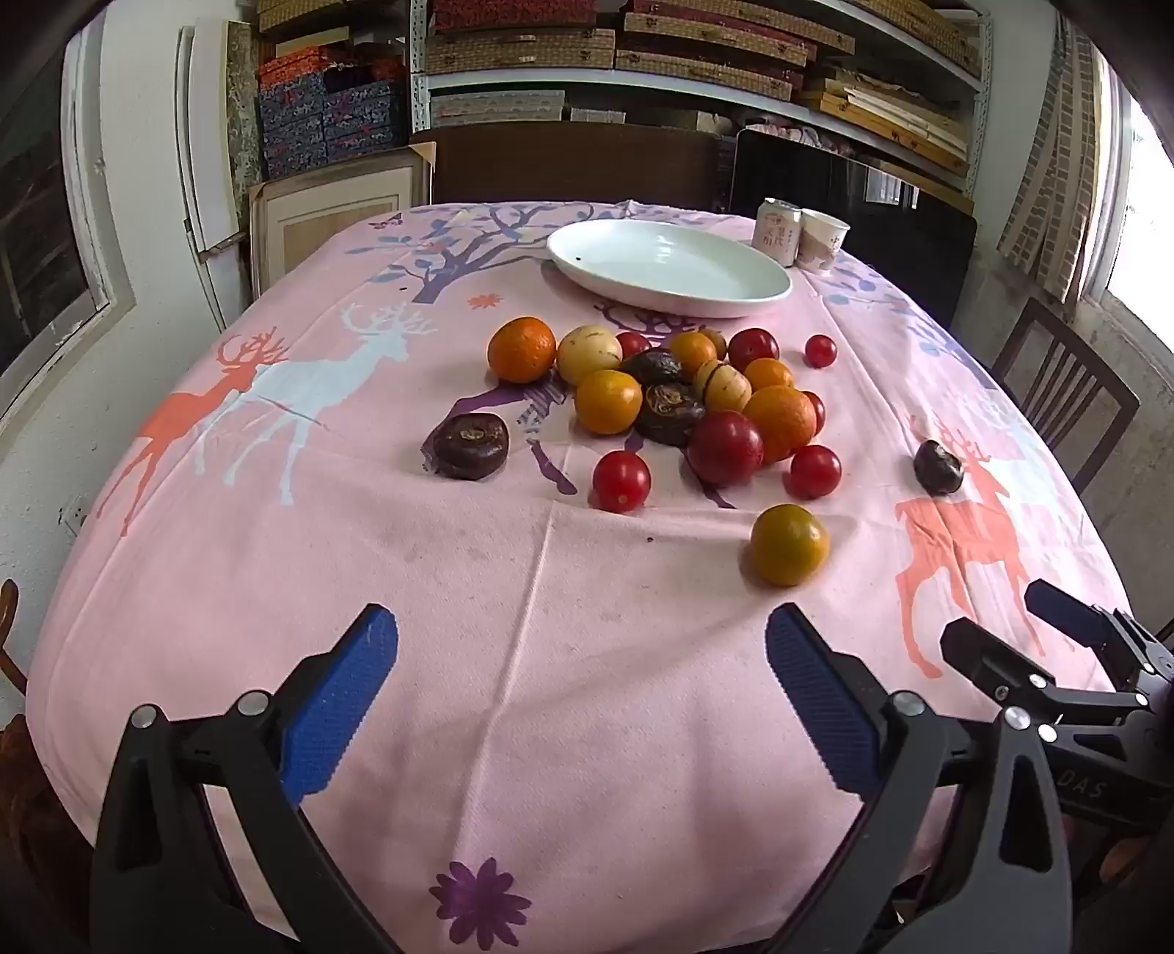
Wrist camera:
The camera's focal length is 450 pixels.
Please check if the orange fruit at (519, 356)'s width goes beyond 7 centimetres.
no
How long would a straight line from the white paper cup at (821, 240) to the orange fruit at (519, 356) be? Round it. Tell me briefly.
About 49 centimetres apart.
Given the white paper cup at (821, 240) and the orange fruit at (519, 356), return the one closer to the camera. Tell me briefly.
The closer one is the orange fruit.
